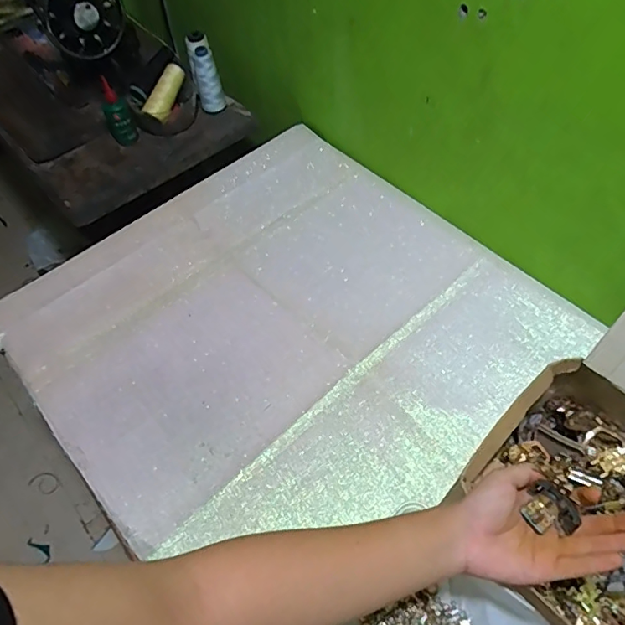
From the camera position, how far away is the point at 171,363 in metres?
0.650

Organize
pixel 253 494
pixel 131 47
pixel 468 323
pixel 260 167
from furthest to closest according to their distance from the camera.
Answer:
pixel 131 47
pixel 260 167
pixel 468 323
pixel 253 494

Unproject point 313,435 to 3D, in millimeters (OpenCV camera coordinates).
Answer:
(1, 144, 583)

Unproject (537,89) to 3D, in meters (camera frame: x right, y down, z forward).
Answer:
(0.243, -0.241, 0.535)

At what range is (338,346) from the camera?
25.75 inches

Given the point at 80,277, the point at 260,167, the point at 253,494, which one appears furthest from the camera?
the point at 260,167

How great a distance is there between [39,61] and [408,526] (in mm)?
1131

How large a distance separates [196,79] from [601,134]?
2.355ft

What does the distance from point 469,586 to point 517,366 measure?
0.265 metres

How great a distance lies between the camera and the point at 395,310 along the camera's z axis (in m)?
0.677

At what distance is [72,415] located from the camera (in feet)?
1.995

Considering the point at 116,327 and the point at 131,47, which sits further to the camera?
the point at 131,47

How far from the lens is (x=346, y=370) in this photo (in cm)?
63.2

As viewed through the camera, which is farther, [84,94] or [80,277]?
[84,94]

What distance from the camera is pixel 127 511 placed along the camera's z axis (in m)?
0.540

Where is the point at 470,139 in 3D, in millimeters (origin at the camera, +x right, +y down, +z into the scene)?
(205, -225, 643)

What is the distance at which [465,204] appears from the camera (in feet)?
2.367

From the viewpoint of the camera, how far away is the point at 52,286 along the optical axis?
717 millimetres

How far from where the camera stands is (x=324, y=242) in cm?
75.9

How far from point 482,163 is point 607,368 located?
31.1 centimetres

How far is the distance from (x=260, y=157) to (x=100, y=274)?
340 millimetres

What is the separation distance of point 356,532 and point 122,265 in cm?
54.3

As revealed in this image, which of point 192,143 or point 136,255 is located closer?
point 136,255
